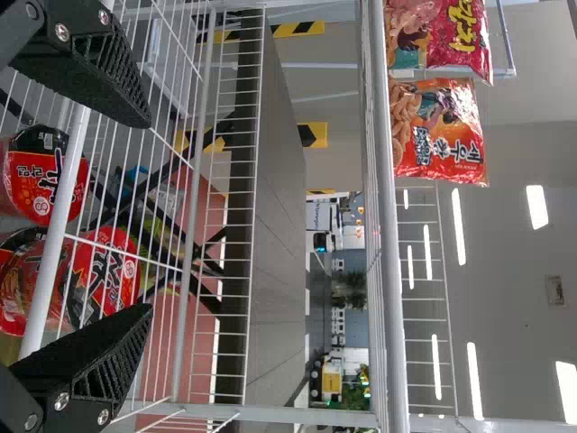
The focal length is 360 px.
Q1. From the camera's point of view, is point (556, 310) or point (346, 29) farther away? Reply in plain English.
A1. Seen from the camera, of point (346, 29) and point (556, 310) the further one is point (556, 310).

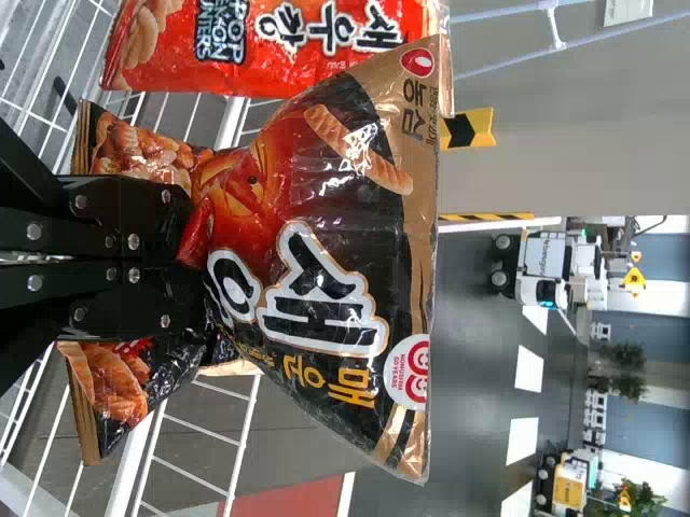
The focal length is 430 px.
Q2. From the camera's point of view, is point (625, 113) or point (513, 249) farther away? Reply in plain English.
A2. Seen from the camera, of point (513, 249) and point (625, 113) the further one is point (513, 249).

